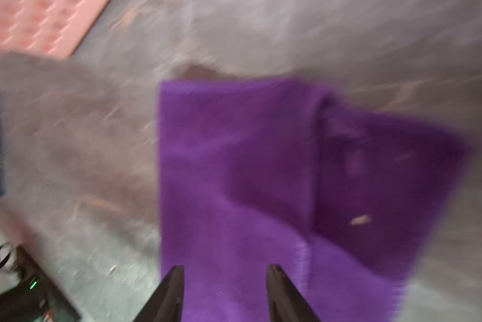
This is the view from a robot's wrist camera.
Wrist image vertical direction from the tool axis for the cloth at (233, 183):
Up
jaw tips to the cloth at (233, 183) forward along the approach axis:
5.7 centimeters
